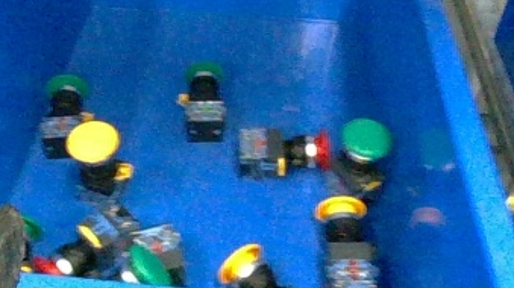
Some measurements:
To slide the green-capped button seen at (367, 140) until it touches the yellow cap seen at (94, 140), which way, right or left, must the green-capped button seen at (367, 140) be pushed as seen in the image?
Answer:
Left.
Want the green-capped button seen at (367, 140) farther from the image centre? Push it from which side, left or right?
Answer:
Left.
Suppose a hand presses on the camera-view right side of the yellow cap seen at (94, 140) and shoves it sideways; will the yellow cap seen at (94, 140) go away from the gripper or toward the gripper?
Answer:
Away from the gripper.
